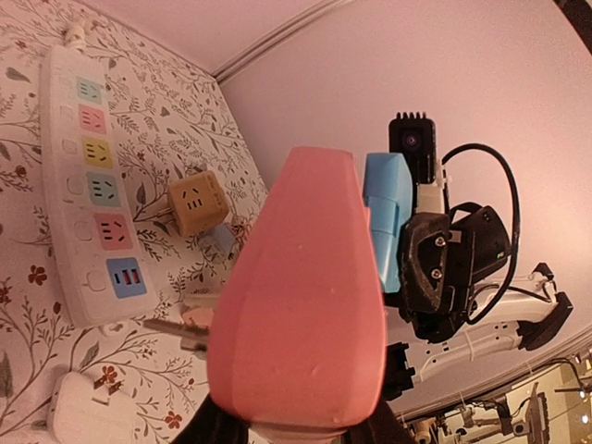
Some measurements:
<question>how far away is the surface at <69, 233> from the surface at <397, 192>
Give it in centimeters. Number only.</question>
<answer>22.7</answer>
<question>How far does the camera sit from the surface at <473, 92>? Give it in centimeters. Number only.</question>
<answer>60.0</answer>
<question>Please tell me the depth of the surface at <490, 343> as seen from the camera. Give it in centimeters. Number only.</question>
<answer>39.6</answer>
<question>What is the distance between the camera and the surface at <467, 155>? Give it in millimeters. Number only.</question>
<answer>617</answer>
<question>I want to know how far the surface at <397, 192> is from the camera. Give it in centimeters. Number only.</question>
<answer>13.1</answer>
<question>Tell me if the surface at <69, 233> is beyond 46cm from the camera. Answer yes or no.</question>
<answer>No.</answer>
